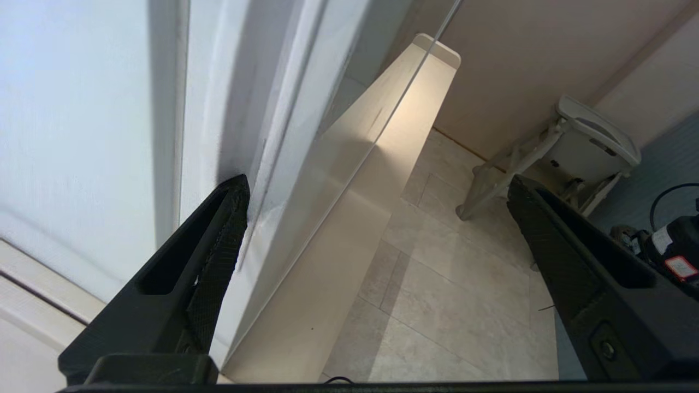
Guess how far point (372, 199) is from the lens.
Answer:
Around 47.0 centimeters.
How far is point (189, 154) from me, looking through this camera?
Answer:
I'd say 11.9 centimeters.
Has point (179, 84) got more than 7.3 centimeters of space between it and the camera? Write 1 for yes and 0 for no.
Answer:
1
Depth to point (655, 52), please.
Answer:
155.7 centimeters from the camera.
